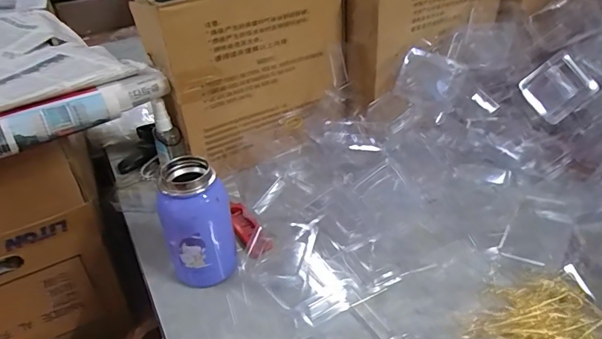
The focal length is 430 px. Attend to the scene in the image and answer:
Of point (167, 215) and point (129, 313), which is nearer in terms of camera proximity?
point (167, 215)

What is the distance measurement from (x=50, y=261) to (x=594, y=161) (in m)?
0.83

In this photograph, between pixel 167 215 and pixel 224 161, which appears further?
pixel 224 161

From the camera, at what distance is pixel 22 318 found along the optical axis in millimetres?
714

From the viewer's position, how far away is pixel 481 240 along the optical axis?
530 millimetres

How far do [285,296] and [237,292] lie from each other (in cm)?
5.5

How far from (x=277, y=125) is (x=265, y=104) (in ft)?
0.14

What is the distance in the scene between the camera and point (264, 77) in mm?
652

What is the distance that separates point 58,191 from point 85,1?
1103 mm

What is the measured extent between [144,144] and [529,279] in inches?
25.31

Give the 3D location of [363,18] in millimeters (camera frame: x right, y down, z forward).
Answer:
(95, -229, 658)

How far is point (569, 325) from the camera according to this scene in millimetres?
414

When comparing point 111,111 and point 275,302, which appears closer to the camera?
point 275,302

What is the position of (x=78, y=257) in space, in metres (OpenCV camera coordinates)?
(-0.364, 0.144, 0.709)

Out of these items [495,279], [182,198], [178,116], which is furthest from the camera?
[178,116]

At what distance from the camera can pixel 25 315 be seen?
2.344ft

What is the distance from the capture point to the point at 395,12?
2.094 feet

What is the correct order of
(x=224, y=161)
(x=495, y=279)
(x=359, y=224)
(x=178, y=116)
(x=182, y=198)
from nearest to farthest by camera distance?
(x=182, y=198) < (x=495, y=279) < (x=359, y=224) < (x=178, y=116) < (x=224, y=161)

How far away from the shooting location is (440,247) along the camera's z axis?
529 mm

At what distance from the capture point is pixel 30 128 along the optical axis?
51.7 cm

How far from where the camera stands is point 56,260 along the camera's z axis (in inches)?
27.26

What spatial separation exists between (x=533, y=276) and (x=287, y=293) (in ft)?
0.89

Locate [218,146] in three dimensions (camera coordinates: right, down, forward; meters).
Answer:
(-0.127, -0.035, 0.669)
